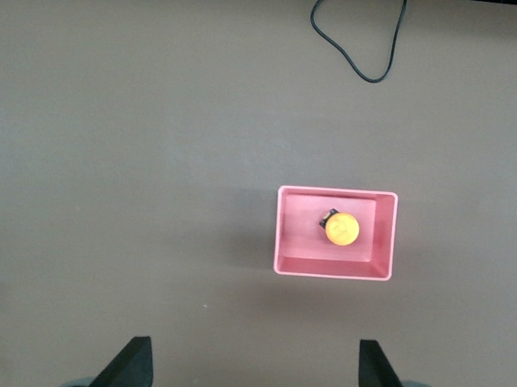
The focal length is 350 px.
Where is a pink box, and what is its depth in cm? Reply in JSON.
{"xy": [305, 252], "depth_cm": 49.9}
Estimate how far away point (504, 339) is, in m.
0.506
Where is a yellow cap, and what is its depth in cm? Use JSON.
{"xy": [341, 228], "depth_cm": 41.1}
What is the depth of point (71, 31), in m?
0.482
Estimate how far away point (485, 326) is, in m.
0.505
